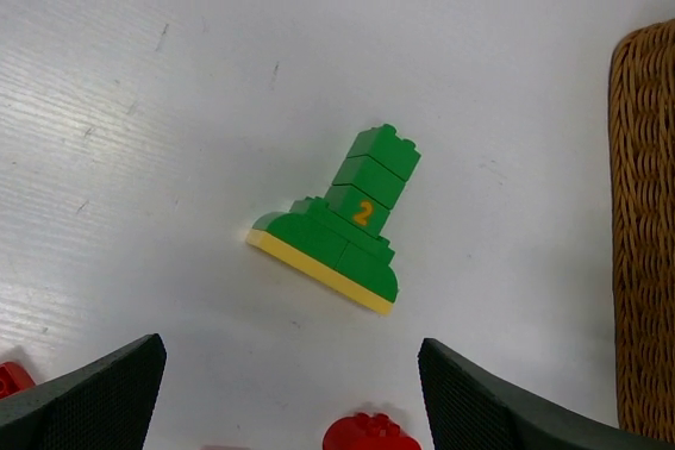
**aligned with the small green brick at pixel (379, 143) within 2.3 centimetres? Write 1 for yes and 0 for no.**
0

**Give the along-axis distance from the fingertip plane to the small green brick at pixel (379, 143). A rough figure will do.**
roughly 15 centimetres

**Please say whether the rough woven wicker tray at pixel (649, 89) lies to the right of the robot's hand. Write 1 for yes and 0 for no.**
1

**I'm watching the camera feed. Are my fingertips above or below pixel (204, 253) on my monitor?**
below

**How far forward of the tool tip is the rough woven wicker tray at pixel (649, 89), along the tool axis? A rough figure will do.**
roughly 24 centimetres

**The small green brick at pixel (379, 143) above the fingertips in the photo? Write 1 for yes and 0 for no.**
1

